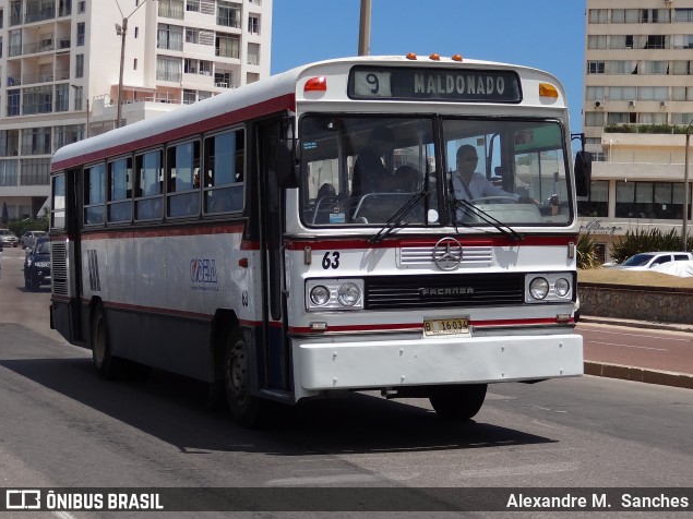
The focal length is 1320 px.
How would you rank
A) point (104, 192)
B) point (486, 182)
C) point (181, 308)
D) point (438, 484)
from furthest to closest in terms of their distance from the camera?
point (104, 192) → point (181, 308) → point (486, 182) → point (438, 484)

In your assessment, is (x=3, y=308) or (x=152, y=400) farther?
(x=3, y=308)

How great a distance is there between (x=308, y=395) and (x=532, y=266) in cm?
218

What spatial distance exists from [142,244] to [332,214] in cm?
473

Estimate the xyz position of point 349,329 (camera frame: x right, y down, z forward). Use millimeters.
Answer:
(25, 541, 10132)

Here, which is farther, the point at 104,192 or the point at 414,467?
the point at 104,192

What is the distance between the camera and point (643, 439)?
448 inches

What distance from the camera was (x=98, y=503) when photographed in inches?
327

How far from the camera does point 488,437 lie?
11295mm

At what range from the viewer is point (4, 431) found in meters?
11.5

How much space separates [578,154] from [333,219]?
7.48ft

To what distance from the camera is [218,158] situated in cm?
1217

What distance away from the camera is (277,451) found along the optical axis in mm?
10421

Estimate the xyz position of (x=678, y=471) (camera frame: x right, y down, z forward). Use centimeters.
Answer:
(243, 156, 967)

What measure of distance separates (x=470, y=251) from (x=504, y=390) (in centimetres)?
540

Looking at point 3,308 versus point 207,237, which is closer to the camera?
point 207,237

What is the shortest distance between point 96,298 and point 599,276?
69.9 feet

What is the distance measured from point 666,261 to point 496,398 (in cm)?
2921

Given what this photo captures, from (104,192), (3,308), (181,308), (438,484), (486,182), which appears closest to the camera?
(438,484)

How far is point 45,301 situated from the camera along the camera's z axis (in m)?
36.7

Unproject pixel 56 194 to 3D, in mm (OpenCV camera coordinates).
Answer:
(-4065, -909, 18456)

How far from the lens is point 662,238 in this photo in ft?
148

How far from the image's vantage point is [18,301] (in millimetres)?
36253
